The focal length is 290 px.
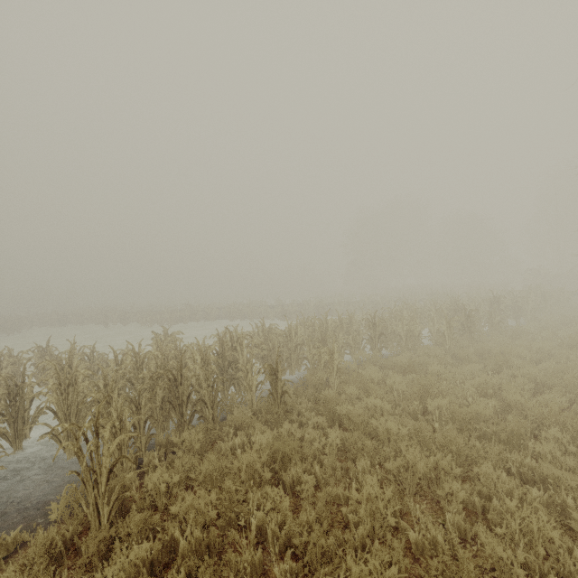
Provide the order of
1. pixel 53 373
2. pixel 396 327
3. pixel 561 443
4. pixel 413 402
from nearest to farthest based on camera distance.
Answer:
pixel 561 443
pixel 413 402
pixel 53 373
pixel 396 327

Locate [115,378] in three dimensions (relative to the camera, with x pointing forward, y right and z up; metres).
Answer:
(6.82, -4.10, -2.12)

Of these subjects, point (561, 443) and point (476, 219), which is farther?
point (476, 219)

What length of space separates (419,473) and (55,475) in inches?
255

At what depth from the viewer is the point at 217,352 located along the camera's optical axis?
8.41 m

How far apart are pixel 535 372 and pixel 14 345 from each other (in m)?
32.7

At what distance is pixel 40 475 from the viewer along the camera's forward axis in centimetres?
551

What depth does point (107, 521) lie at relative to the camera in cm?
390

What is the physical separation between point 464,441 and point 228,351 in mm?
6113

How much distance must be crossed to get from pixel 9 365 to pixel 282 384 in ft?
32.7

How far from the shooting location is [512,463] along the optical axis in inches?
174

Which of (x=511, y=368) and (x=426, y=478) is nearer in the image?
(x=426, y=478)

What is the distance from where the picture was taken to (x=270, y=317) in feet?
84.1

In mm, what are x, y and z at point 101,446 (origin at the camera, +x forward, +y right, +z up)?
(6418, -4162, -3500)

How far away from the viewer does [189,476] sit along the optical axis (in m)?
4.79

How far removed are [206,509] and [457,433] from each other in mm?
4387

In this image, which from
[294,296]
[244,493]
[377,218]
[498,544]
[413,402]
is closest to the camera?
[498,544]

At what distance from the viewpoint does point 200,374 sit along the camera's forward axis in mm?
7051

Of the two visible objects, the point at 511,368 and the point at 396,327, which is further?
the point at 396,327
